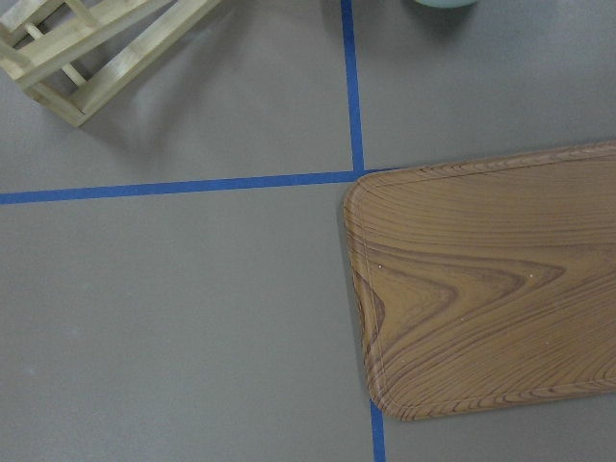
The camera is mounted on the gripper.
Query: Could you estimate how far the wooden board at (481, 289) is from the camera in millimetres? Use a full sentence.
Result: The range from the camera to the wooden board at (481, 289) is 388 millimetres.
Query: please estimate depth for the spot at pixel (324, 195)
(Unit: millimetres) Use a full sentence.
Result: In this image, the depth of the spot at pixel (324, 195) is roughly 406 millimetres.
